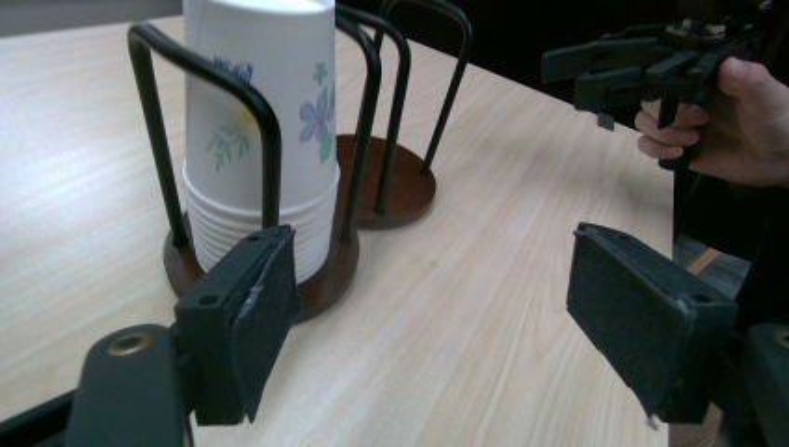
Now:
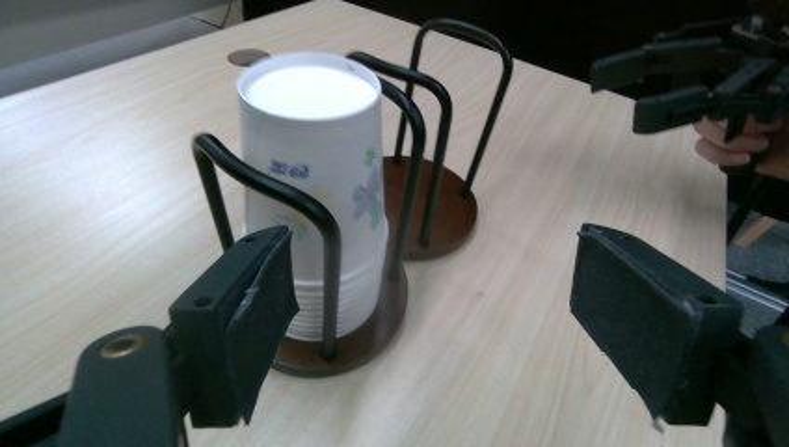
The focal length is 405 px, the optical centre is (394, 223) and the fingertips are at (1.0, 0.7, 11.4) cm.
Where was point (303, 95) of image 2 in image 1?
out of view
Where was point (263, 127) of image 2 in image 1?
[206, 18]
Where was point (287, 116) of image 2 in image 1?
[233, 3]
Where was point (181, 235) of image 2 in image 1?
[120, 189]
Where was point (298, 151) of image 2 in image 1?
[243, 48]
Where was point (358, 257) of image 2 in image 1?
[303, 191]
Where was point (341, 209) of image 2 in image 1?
[287, 125]
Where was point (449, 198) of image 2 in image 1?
[407, 174]
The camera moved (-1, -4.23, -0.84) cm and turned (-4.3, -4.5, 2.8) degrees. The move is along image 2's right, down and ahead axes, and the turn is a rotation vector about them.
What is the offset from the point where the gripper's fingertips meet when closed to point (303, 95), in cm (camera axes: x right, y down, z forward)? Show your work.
Same point in image 1: out of view, so can't triangulate
Estimated depth ≈ 15.2 cm
Right of the camera = (x - centre x) · depth / focal length = (303 - 394) · 15.2 / 405 = -3.4 cm
Down from the camera = (y - centre y) · depth / focal length = (95 - 223) · 15.2 / 405 = -4.8 cm
Offset = (right, down, depth) - fingertips = (-3.4, -4.8, 15.2) - (1.0, 0.7, 11.4) = (-4.4, -5.5, 3.8) cm
Between the fingers? no
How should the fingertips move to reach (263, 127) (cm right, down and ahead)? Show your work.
Same point in image 1: (206, 18)
Lens distortion: small
Corrected for the turn = (206, 18) rotated by (4.3, 4.5, -2.8) degrees = (226, -5)
Disparity in y = -5 - 127 = -132 px
Pixels from centre = -5 - 223 = -228 px
Depth = (focal length · move down - pixels from centre · move ahead) / disparity = (405 · (-4.23) - (-228) · (-0.84)) / (-132) = (-1713.15 - 191.52) / (-132) = -1904.67 / (-132) = 14.4 cm
Right of the camera = (x - centre x) · depth / focal length = (263 - 394) · 14.4 / 405 = -4.7 cm
Down from the camera = (y - centre y) · depth / focal length = (127 - 223) · 14.4 / 405 = -3.4 cm
Offset = (right, down, depth) - fingertips = (-4.7, -3.4, 14.4) - (1.0, 0.7, 11.4) = (-5.7, -4.1, 3.0) cm
Between the fingers? no
